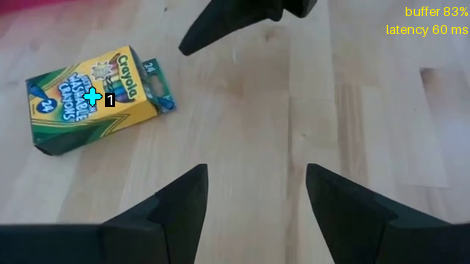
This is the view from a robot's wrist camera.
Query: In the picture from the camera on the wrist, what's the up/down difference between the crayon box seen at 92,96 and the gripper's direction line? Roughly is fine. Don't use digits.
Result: up fifteen millimetres
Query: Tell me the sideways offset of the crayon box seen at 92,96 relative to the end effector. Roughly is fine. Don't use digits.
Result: left one hundred thirty-nine millimetres
